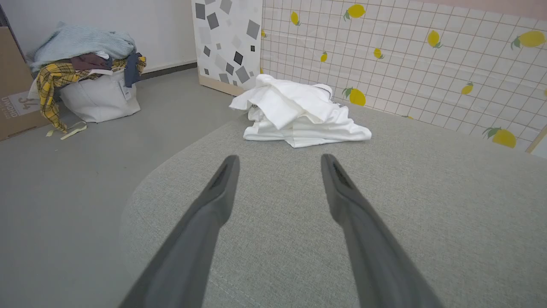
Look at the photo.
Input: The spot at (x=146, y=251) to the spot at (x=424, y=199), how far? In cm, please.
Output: 34.8 centimeters
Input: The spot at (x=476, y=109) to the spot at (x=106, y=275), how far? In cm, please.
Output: 133.7 centimeters
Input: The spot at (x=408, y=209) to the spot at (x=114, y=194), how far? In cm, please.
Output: 85.3 centimeters
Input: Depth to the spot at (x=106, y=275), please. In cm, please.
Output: 50.8 centimeters
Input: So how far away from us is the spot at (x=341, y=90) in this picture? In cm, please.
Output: 103.5 centimeters
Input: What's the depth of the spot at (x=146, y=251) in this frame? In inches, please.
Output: 9.3 inches
